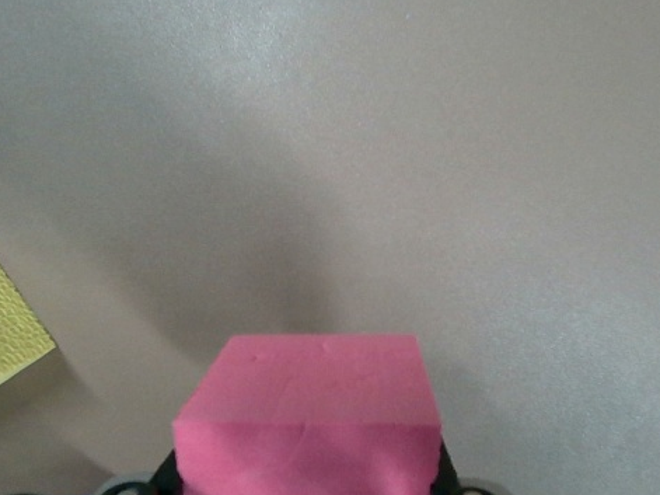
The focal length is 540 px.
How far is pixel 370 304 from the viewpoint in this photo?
0.796ft

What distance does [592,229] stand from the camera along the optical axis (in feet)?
0.764

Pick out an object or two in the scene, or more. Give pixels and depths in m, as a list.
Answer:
- red cube (306, 436): 0.115 m

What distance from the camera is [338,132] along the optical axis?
0.233 m

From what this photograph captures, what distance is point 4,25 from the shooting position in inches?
9.20

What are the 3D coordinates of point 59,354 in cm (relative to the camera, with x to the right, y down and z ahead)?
(-12.5, 4.9, 25.4)

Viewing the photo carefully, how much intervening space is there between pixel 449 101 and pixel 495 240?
0.063 m

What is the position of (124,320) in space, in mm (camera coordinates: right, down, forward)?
(-94, 33, 250)

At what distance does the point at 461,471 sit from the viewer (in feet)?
0.827

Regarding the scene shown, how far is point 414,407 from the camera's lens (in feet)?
0.399

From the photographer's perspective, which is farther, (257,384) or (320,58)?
(320,58)

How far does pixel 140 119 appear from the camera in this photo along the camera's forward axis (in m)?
0.236

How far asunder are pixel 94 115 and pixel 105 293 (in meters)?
0.078

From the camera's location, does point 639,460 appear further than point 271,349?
Yes

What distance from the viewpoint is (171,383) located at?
25.3 cm

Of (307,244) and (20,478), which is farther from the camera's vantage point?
(20,478)

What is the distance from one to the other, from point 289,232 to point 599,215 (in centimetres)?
13.5

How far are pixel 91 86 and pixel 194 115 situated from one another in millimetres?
45
